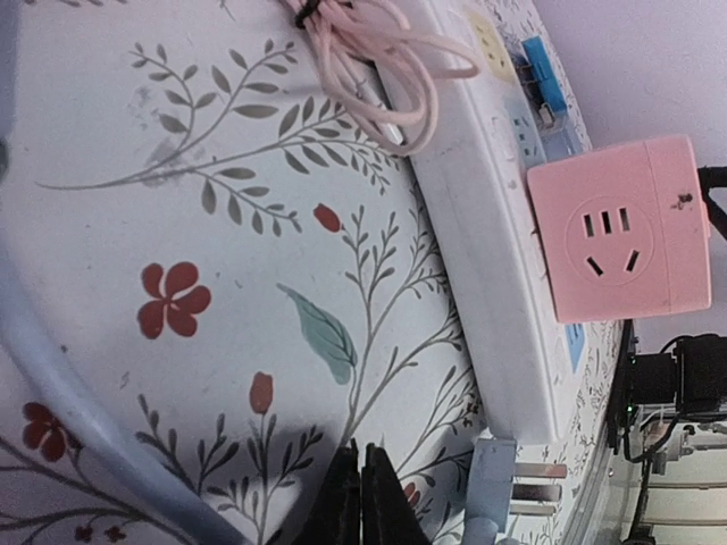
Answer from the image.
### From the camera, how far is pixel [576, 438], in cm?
24.0 cm

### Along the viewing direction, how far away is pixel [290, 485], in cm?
8.4 cm

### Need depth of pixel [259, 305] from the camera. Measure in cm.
8.7 cm

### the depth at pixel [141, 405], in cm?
6.4 cm

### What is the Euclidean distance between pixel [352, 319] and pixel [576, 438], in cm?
24.1 cm

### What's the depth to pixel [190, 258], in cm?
7.7 cm

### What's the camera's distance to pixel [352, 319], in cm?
10.6 cm

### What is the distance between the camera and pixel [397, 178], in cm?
12.9 cm

